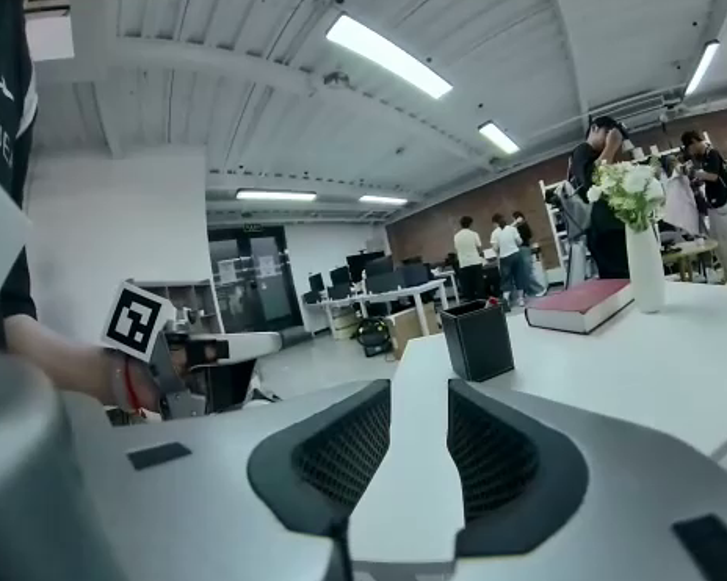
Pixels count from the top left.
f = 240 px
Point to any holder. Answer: (478, 342)
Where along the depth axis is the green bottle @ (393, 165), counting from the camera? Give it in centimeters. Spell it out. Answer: not in this picture
